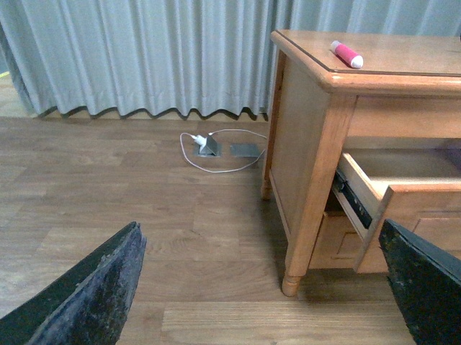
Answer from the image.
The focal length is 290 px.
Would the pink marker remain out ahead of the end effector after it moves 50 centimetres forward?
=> No.
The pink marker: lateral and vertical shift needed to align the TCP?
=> The offset is 14.8 centimetres to the right and 1.8 centimetres up.
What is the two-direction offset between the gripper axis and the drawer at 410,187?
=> Aligning the claw with the drawer at 410,187 in the tool frame takes 18.5 centimetres to the right and 9.3 centimetres down.
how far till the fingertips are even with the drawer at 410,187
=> Looks like 18.1 centimetres.
